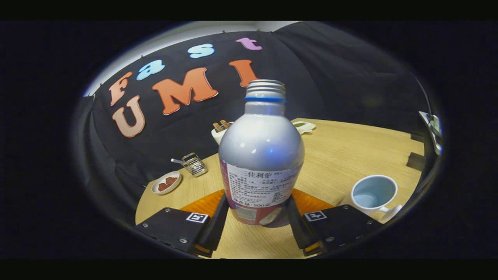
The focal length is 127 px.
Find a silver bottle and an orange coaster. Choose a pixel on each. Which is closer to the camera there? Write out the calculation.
Silver bottle: at (261, 155), depth ~ 7.5 cm
Orange coaster: at (202, 204), depth ~ 10.1 cm
Compare the depths: 7.5 < 10.1
Closer to the camera: silver bottle
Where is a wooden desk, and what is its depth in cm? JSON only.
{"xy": [350, 155], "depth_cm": 24.9}
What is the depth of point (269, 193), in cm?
8.8
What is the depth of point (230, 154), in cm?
8.2
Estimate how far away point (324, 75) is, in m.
0.533
